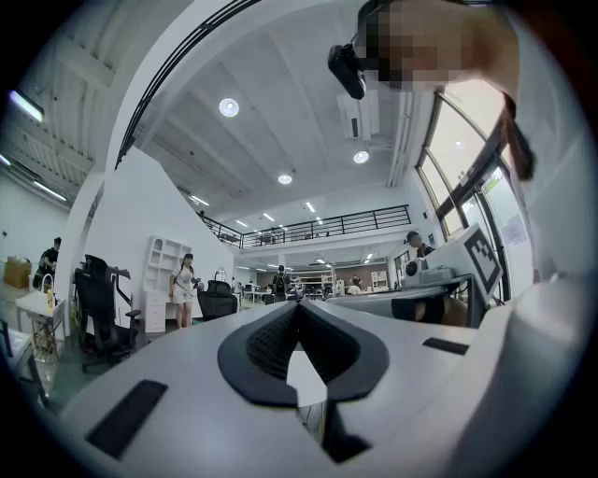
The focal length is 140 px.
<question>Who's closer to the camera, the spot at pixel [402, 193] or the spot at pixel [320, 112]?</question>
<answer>The spot at pixel [320, 112].</answer>
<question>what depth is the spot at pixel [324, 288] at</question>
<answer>4.93 meters.</answer>
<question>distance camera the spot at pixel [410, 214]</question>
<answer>4.31 meters.</answer>
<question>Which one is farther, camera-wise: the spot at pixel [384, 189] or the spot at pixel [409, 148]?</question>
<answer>The spot at pixel [384, 189].</answer>
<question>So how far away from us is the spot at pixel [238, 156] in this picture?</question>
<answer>4.95 meters.</answer>
